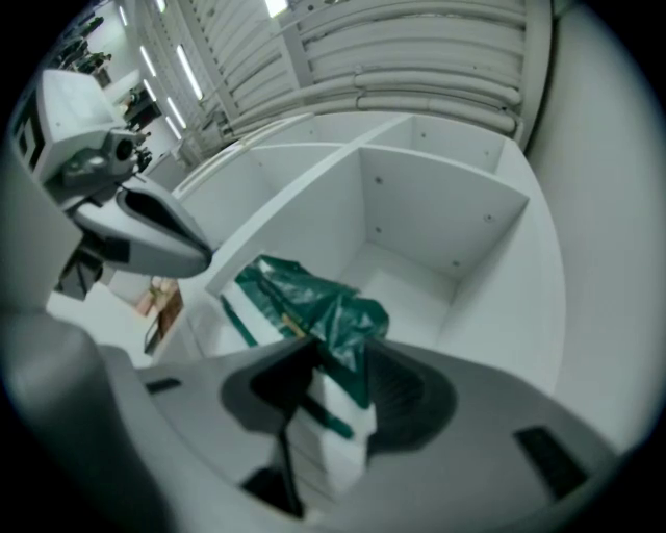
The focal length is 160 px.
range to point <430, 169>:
18.2 cm
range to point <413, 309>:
30.5 cm
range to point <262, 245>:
16.8 cm
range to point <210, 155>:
247.0 cm
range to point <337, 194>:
23.4 cm
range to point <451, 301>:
29.3 cm
